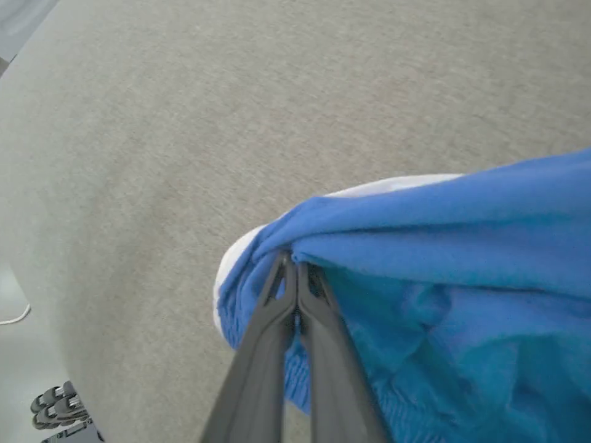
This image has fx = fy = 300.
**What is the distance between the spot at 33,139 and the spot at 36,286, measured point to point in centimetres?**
14.8 cm

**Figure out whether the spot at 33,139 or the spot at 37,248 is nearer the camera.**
The spot at 37,248

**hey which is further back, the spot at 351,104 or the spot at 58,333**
The spot at 58,333

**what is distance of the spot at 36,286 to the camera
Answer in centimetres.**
23.1 cm

